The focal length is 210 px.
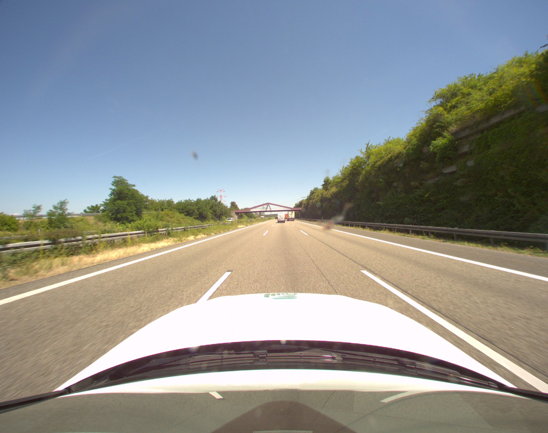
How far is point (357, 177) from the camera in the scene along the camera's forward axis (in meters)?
36.8

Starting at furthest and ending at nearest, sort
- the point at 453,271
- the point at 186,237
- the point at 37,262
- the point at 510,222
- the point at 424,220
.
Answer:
the point at 424,220, the point at 186,237, the point at 510,222, the point at 37,262, the point at 453,271

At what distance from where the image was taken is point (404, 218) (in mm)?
20222

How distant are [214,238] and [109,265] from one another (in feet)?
28.1

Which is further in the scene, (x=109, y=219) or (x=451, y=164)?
(x=109, y=219)

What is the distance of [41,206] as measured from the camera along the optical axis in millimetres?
32393

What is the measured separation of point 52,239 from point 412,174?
1010 inches

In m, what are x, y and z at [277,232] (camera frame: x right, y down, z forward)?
(-0.05, 1.68, 20.69)

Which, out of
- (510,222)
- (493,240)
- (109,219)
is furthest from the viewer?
(109,219)

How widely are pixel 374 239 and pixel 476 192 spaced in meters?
7.22

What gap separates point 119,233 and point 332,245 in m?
10.8

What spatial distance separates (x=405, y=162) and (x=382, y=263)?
64.7 feet

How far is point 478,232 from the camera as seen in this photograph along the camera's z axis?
32.8 feet

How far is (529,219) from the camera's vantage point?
1024cm

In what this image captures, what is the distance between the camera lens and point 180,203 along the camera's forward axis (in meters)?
75.3

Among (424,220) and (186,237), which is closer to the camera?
(186,237)

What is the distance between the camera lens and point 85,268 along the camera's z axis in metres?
6.32

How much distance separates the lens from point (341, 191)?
44.4 metres

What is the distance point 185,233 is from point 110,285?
1171cm

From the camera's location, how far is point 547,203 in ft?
31.9

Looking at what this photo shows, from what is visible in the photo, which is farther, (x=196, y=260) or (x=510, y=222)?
(x=510, y=222)

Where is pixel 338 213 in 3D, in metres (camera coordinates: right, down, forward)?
(11.88, -0.34, 40.00)

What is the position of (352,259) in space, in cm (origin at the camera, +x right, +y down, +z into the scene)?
(262, 154, 720)
